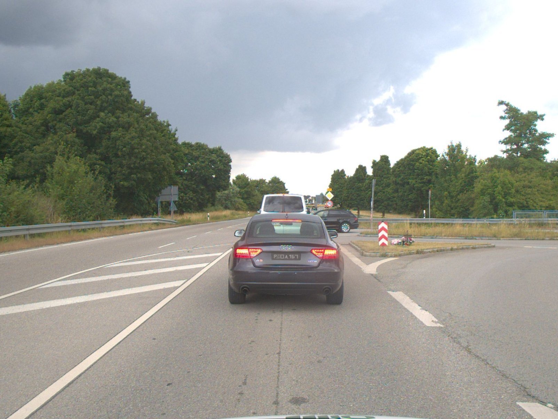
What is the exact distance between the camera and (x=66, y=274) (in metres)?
12.6

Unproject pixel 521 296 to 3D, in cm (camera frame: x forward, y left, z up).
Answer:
(988, -433, -147)

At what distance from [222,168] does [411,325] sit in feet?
234

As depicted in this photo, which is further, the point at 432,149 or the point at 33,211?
the point at 432,149

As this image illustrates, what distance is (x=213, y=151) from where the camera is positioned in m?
79.1

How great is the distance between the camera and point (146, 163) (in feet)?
140

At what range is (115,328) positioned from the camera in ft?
23.7

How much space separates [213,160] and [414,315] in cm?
7066

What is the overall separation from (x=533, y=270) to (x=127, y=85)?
41585 millimetres

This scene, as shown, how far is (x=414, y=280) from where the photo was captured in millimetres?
11796

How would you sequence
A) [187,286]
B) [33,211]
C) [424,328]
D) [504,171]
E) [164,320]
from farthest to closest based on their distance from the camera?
1. [504,171]
2. [33,211]
3. [187,286]
4. [164,320]
5. [424,328]

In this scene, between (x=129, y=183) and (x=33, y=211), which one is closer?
(x=33, y=211)

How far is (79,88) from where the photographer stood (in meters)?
45.1

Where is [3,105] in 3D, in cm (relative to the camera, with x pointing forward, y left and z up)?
(4845, 2327, 837)

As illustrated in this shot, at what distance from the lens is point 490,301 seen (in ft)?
30.5

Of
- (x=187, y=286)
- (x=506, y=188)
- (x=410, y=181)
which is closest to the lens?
(x=187, y=286)

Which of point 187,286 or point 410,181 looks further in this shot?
point 410,181

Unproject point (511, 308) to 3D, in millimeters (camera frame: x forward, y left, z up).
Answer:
(8584, -3601, -1461)

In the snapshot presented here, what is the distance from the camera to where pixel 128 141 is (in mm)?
42111

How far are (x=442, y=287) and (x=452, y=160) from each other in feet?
181

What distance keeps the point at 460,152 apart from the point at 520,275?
172 feet

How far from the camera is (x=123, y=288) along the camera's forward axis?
10636mm

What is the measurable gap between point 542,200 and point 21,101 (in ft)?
144
